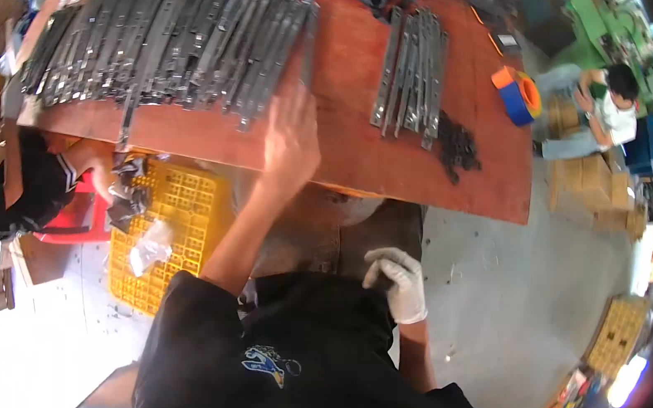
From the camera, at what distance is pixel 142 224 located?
736 millimetres

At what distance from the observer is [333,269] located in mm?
534

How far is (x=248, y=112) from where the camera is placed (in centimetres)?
40.6

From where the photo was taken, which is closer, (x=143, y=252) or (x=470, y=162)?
(x=470, y=162)

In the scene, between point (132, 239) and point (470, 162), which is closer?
point (470, 162)

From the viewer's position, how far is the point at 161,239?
74.1 cm

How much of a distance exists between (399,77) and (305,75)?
0.573 feet

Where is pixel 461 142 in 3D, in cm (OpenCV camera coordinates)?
(27.3, -11.4, 45.1)

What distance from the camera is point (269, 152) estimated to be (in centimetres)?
38.2

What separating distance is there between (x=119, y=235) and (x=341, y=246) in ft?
2.594

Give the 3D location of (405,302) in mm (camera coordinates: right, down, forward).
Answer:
(123, 151, 359)

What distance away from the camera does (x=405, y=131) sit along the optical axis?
436 mm

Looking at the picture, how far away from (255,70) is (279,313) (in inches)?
17.57

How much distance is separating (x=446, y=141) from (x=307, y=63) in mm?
299

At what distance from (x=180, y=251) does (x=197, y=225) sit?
0.362ft

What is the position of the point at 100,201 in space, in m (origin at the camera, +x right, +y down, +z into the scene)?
(-1.014, 0.013, 0.824)

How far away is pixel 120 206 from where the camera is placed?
662 mm

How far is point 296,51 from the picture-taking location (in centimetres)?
40.2

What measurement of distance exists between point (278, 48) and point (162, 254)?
709mm

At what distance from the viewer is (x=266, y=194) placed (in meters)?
0.357

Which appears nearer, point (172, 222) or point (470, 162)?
point (470, 162)
